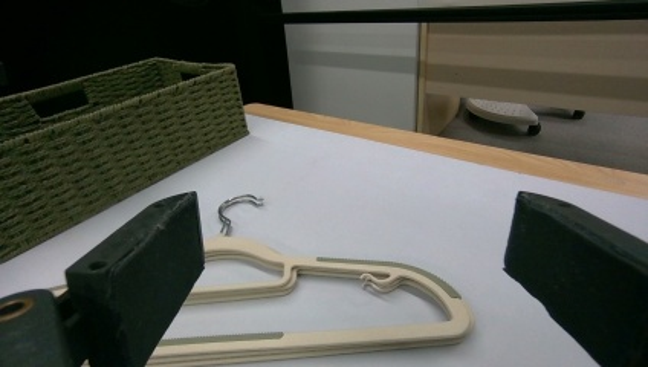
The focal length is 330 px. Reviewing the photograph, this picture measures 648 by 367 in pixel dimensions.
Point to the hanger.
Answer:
(336, 294)

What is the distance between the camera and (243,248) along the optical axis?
32.8 centimetres

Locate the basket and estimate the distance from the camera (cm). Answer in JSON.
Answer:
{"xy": [115, 138], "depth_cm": 42.0}

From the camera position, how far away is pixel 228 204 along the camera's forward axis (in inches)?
16.20

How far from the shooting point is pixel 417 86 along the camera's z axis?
1.50m

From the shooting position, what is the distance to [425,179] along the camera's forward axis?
16.20 inches

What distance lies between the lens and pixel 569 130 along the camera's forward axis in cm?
171.9

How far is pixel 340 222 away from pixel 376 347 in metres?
0.15

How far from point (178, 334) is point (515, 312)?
0.26 meters

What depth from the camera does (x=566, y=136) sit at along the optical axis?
5.489 ft

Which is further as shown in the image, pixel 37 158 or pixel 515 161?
pixel 515 161

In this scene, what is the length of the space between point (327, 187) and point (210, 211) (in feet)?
0.48

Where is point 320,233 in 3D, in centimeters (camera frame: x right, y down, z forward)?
(-0.3, 5.3, 34.9)

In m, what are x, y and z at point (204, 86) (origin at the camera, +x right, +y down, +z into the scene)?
(-0.180, -0.145, 0.499)

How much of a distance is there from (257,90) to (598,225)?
1466mm

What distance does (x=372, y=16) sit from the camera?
114.6 cm

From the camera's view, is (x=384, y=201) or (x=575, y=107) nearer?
(x=384, y=201)

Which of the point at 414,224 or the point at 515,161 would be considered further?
the point at 515,161

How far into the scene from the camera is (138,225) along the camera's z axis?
0.238ft
